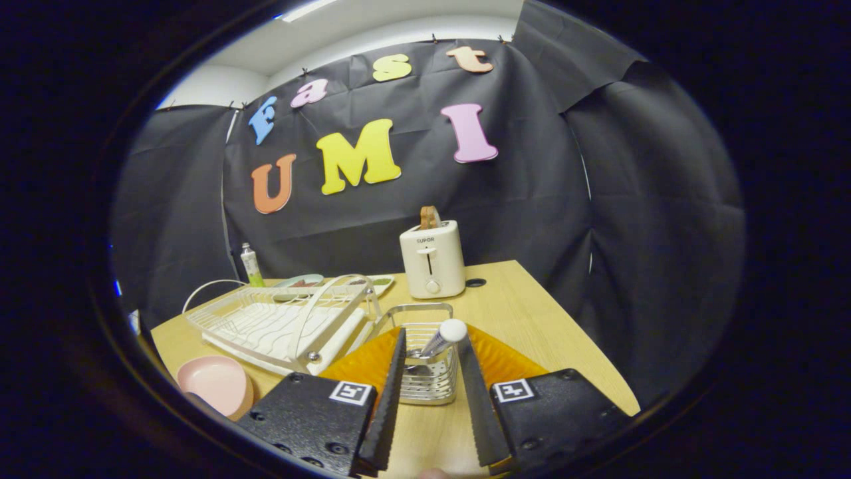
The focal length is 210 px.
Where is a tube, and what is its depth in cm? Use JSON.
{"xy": [251, 264], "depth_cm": 55.6}
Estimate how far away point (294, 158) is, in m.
0.735
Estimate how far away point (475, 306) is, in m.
0.377
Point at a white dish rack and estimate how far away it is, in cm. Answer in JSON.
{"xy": [279, 322], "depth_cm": 33.6}
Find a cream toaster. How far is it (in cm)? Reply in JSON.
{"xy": [432, 259], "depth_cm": 41.5}
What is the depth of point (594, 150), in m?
0.509
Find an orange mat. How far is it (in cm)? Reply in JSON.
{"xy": [501, 362], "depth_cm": 8.9}
